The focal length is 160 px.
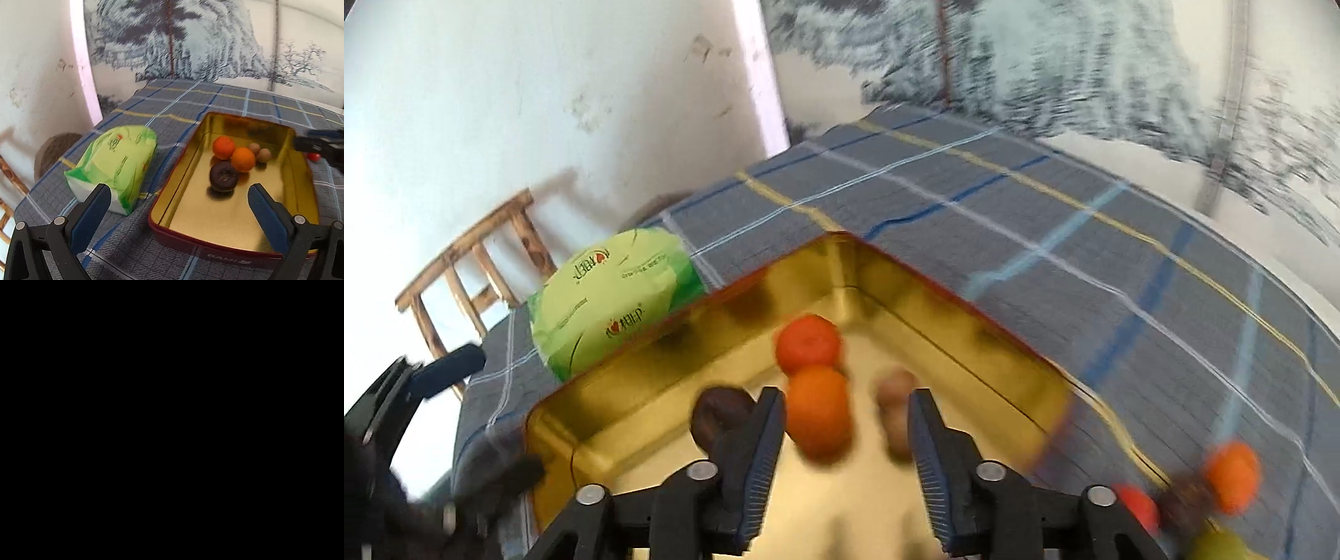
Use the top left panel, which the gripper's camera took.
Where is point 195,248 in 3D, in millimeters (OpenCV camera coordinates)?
(20, 97, 123)

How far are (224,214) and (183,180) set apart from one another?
7.8 centimetres

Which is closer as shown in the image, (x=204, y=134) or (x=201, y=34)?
(x=204, y=134)

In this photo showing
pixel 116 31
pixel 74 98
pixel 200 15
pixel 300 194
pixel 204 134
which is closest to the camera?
pixel 300 194

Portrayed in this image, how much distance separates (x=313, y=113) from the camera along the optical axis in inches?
15.90

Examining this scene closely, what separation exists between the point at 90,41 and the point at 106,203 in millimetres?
951

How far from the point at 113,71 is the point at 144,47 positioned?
0.230 m

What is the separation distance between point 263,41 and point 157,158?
2.305ft

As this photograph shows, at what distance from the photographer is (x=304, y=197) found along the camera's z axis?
0.505 feet

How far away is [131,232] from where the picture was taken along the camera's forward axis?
150 millimetres

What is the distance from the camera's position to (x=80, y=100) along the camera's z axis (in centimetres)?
89.4

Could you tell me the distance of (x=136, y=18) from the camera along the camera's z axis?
0.611 m

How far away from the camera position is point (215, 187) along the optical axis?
0.203 metres

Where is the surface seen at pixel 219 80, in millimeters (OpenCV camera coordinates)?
(225, -283, 723)

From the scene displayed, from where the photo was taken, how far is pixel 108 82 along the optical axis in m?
0.853

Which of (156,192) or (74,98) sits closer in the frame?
(156,192)

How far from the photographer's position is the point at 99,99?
941 mm

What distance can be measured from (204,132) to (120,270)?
267 mm

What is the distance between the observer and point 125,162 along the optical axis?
0.193 meters

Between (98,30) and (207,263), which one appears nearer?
(207,263)

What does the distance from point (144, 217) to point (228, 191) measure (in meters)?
0.119

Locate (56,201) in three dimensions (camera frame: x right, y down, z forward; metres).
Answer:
(-0.185, 0.097, 0.201)

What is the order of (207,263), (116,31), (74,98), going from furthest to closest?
(74,98)
(116,31)
(207,263)
